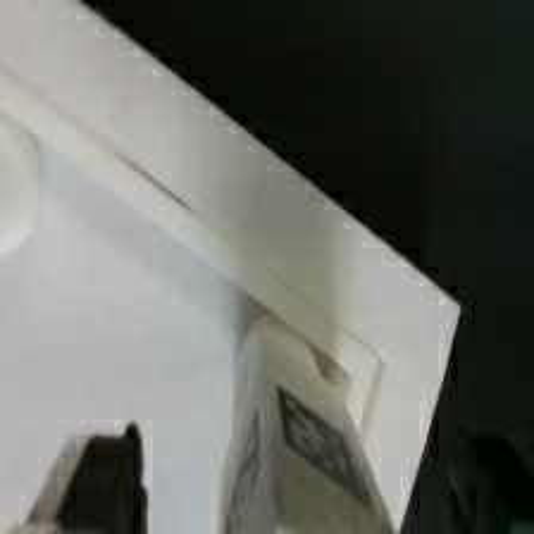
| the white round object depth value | 5.1 inches. |
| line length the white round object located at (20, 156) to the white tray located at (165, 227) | 2.1 inches. |
